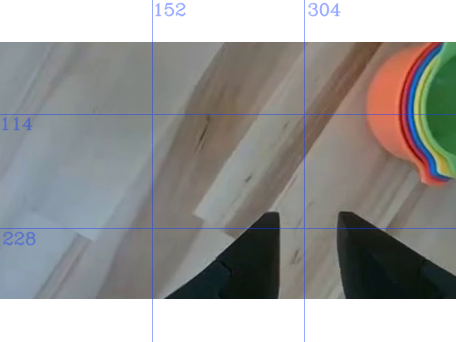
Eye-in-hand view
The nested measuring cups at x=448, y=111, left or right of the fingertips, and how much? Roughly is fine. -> 10 cm to the right, roughly.
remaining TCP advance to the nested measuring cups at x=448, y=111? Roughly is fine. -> 14 cm more.
